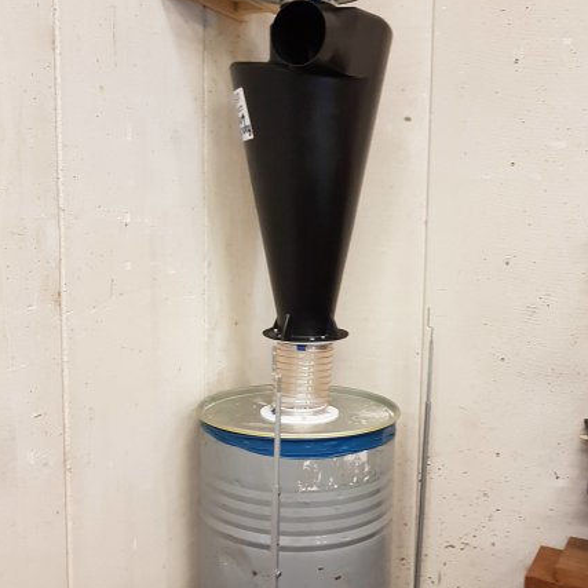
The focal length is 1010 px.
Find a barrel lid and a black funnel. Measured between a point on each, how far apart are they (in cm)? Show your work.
Barrel lid: at (262, 395), depth ≈ 264.3 cm
Black funnel: at (311, 152), depth ≈ 227.8 cm
Gap across the image ≈ 60.3 cm
Depth gap = 264.3 - 227.8 = 36.5 cm
Total distance = √(gap across the image² + depth gap²) = √(60.3² + 36.5²) = 70.5 cm
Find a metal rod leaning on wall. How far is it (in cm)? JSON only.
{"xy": [422, 489], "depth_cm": 277.8}
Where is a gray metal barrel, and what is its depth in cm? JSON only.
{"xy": [307, 565], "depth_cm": 229.4}
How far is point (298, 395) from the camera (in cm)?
243.4
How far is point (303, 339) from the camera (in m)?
2.39
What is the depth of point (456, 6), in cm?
269.6
